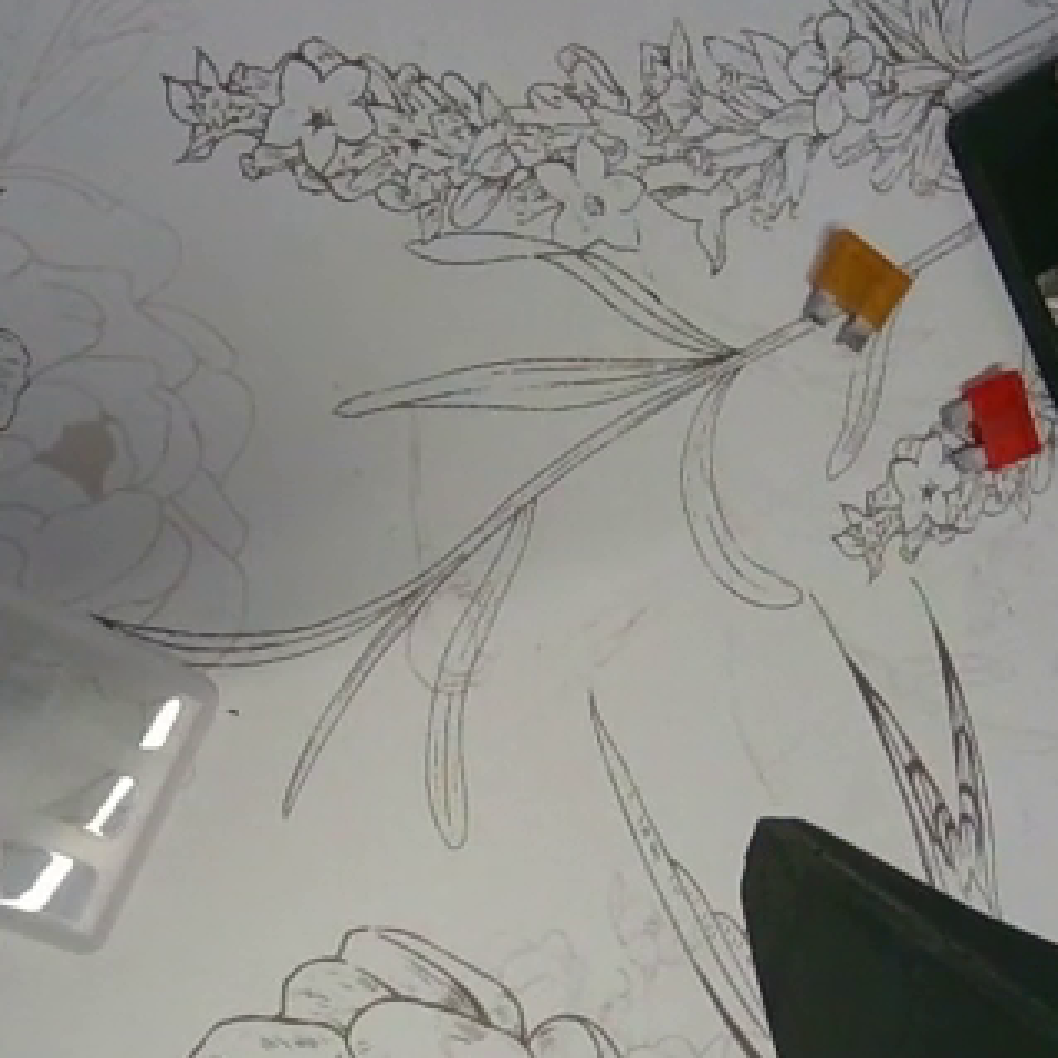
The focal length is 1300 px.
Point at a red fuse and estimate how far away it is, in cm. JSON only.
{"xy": [993, 429], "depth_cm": 27.5}
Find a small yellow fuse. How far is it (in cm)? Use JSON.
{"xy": [860, 283], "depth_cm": 26.2}
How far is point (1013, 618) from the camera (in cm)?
28.4
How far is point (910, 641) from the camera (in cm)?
27.5
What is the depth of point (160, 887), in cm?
22.9
